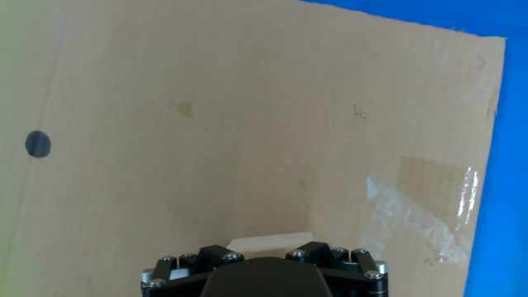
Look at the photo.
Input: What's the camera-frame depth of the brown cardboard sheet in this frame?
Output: Close to 0.30 m.
